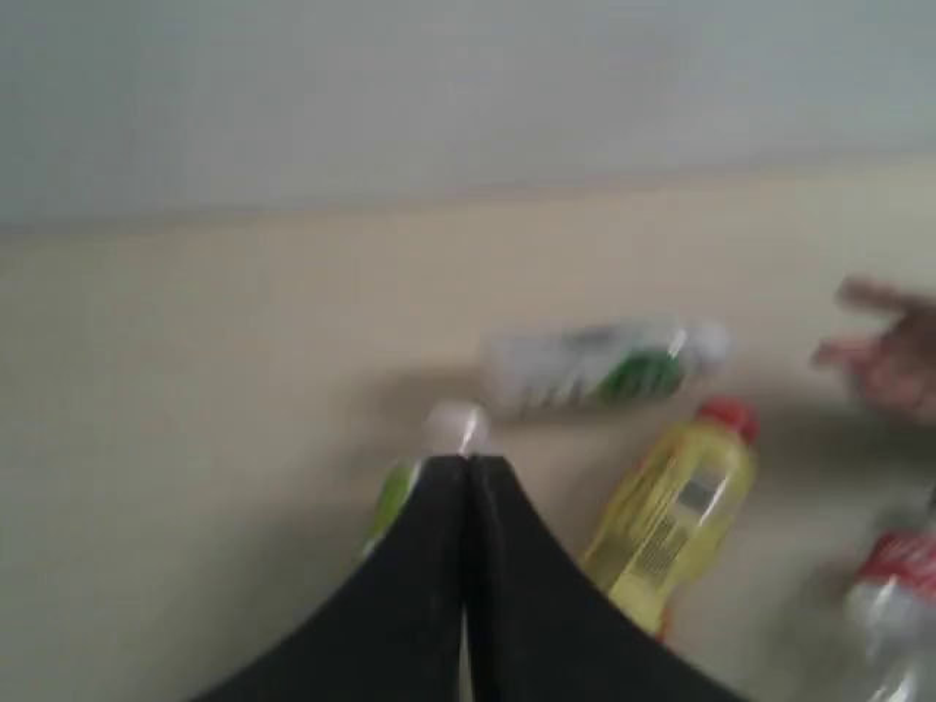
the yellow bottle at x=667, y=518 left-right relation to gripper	right
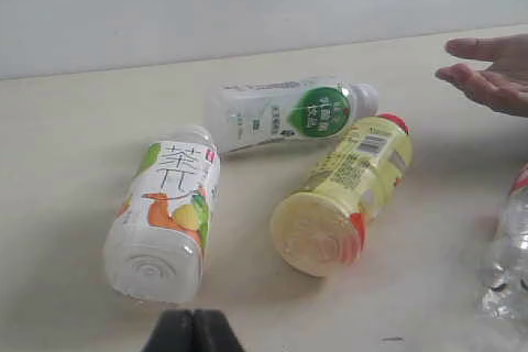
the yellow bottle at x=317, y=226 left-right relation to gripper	right
